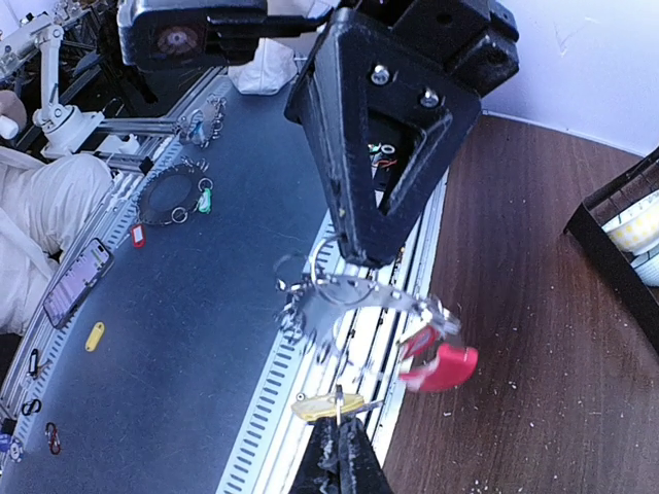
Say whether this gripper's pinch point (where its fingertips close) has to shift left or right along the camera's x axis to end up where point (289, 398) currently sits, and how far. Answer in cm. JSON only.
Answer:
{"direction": "left", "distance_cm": 5.1}

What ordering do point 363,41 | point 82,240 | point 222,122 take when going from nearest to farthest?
1. point 363,41
2. point 82,240
3. point 222,122

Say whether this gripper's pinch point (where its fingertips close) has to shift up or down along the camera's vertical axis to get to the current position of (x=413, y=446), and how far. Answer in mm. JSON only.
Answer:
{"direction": "down", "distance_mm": 159}

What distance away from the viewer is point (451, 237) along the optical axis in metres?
0.45

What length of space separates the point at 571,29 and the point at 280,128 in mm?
563

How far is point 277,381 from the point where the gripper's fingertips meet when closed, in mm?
308

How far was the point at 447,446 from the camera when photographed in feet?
1.04

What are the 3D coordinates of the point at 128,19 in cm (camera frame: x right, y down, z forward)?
(-6.9, -7.5, 8.6)

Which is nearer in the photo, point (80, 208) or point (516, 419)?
point (516, 419)

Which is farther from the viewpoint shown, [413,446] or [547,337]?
[547,337]

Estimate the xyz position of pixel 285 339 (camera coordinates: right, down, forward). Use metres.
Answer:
(-0.057, 0.113, 0.402)

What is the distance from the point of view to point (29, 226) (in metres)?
0.56

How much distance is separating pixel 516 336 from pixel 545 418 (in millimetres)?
106

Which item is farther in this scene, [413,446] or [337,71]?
[413,446]

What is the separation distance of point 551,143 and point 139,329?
73.1cm

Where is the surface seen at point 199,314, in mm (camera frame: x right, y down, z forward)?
(-177, 93, 430)

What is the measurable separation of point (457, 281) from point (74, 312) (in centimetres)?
57.8

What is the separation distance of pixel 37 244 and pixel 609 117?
4.091ft

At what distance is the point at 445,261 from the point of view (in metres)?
0.43

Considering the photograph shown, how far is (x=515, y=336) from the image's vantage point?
369 millimetres

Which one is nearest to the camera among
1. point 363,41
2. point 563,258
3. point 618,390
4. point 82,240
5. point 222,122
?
point 363,41

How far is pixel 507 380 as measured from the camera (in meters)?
0.34

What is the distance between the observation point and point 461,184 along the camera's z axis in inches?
19.50

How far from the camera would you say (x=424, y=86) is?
0.11m

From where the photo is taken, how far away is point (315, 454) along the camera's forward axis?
7.1 centimetres

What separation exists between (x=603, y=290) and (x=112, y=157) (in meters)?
0.90

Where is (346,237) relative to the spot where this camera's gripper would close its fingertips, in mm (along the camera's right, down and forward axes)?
(2, -57, 21)
